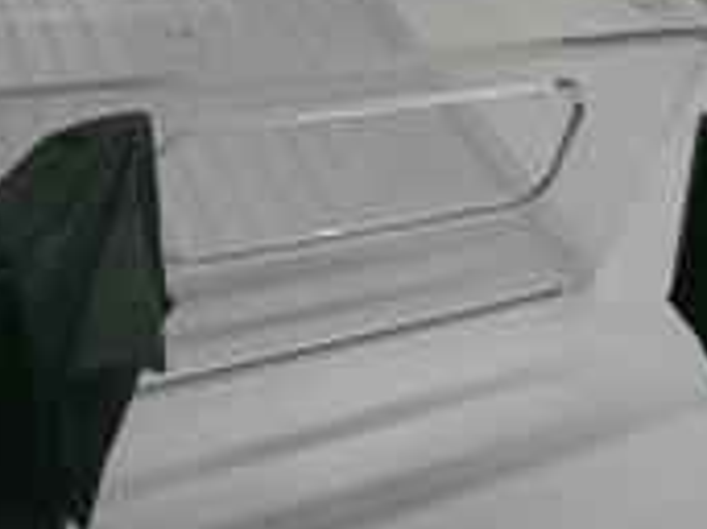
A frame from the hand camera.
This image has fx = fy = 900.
How far would I have to move to get from point (593, 130) to point (225, 138) in a straight line, in cm?
Answer:
10.5
Point (336, 113): less than 30 cm from camera? (Y/N)
Answer:
Y
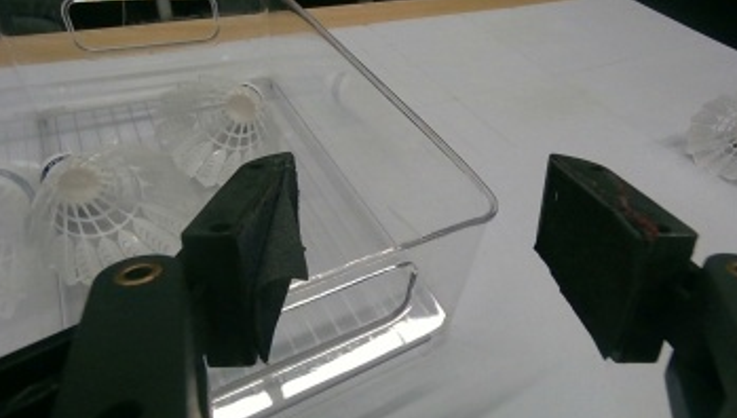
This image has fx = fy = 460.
How far would I have to move to get from point (205, 131) to point (45, 351) in a straight line, in cm?
Answer:
23.1
Point (119, 205): less than 10 cm from camera? (Y/N)
Answer:
N
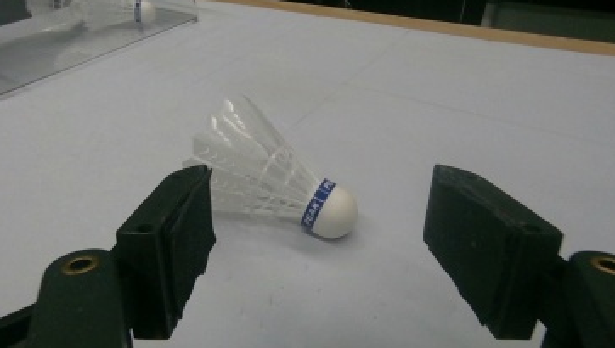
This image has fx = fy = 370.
How far would I have to move to get from point (104, 218) to point (342, 343) in a straight line, in cm?
Answer:
14.3
Point (208, 61): less than 67 cm from camera? (Y/N)
Answer:
Y
